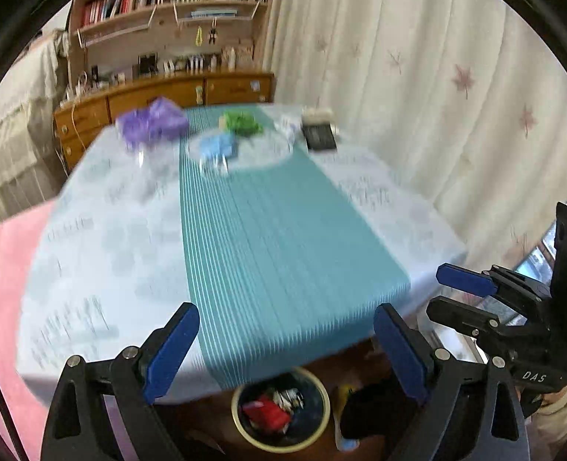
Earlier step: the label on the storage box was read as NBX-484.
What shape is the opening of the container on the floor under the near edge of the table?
Its opening is round.

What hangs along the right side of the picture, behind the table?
It is a pale curtain with a scattered star-like pattern.

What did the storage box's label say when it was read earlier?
NBX-484

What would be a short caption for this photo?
Robot grippers facing a cloth-covered table

Distance of the spot at pixel x=413, y=233 from camera < 63 centimeters? Write 1 for yes and 0 for no.
1

